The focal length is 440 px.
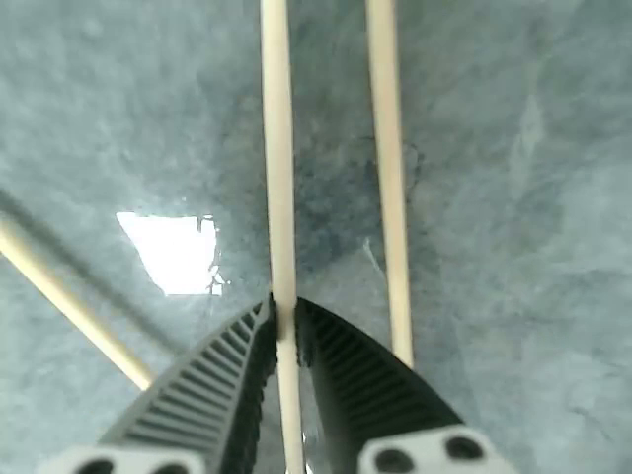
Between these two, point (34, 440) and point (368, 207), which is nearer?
point (368, 207)

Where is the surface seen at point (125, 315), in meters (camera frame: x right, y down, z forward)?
(-0.057, 0.023, 0.136)

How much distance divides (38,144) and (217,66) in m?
0.050

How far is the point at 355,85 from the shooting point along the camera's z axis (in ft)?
0.355

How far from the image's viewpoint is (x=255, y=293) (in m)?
0.133

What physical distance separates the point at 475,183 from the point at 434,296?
3.7 cm

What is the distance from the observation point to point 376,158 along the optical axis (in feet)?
0.381

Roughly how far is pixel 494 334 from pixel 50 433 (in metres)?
0.154

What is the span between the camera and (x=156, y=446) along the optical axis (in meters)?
0.076

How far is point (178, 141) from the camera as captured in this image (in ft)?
0.371

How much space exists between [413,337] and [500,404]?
0.143 feet

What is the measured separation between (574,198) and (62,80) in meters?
0.134

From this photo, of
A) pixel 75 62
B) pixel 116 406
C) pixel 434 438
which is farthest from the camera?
pixel 116 406

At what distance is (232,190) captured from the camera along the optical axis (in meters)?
0.119

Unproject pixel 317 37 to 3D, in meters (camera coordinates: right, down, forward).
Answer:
(0.001, -0.046, 0.103)

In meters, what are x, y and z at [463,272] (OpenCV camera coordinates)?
(0.044, 0.010, 0.132)

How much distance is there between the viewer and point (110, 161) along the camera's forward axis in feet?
0.378

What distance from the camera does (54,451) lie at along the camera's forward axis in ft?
0.524

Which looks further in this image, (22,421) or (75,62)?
(22,421)

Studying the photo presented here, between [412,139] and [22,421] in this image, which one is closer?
[412,139]

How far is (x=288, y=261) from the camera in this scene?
125 millimetres

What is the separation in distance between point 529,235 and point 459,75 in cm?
5.0

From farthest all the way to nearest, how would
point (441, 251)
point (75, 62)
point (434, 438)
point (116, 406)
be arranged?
point (116, 406) → point (441, 251) → point (75, 62) → point (434, 438)
